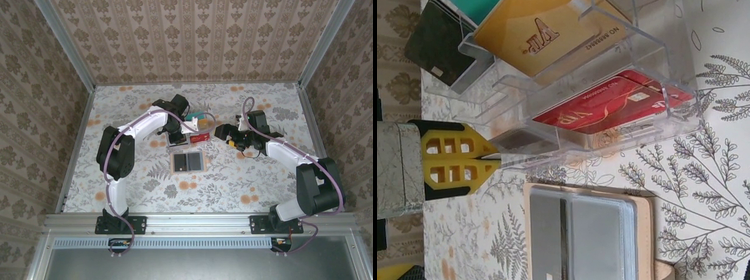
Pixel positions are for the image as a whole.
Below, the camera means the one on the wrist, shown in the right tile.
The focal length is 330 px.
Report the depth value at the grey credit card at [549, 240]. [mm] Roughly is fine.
291 mm
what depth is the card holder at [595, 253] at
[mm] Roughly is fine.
243 mm
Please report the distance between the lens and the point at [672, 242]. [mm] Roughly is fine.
199 mm
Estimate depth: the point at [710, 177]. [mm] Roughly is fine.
178 mm
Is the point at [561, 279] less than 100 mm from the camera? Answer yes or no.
no
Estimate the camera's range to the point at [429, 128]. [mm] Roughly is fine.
213 mm
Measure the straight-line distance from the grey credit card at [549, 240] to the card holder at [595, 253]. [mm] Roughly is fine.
61 mm
